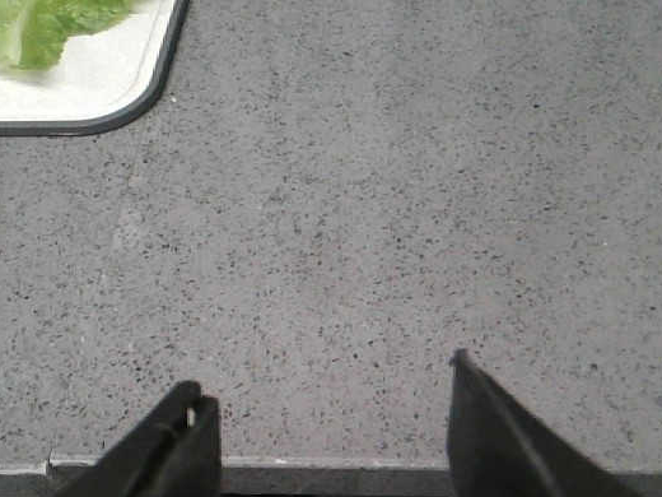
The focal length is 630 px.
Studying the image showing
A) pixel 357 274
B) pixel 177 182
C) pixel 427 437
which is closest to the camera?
pixel 427 437

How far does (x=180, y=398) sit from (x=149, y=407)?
0.180 m

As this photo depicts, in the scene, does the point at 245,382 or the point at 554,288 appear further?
the point at 554,288

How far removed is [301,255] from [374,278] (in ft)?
0.130

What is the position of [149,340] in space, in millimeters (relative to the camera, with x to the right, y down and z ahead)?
(-84, 43, 289)

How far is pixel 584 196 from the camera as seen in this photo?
1.098ft

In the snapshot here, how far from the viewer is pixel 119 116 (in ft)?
1.226

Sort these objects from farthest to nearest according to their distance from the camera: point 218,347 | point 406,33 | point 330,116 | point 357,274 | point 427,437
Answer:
1. point 406,33
2. point 330,116
3. point 357,274
4. point 218,347
5. point 427,437

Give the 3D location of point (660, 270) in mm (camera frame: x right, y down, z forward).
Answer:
(157, 11, 305)

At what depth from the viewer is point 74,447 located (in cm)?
25.9

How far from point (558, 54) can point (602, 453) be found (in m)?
0.261

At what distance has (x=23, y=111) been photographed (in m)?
0.382

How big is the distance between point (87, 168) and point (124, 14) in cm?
14.4

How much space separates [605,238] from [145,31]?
1.047 ft

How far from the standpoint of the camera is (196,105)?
39.0cm

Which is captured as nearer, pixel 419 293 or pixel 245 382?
pixel 245 382

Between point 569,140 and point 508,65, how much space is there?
0.242 feet

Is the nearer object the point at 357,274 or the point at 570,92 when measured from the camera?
the point at 357,274

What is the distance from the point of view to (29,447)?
0.260 m

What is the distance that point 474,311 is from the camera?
0.964 ft

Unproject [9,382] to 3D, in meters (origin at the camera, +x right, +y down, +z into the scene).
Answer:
(-0.143, 0.060, 0.278)

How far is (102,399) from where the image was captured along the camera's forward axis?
0.894 feet

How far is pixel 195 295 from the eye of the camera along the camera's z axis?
0.998 ft
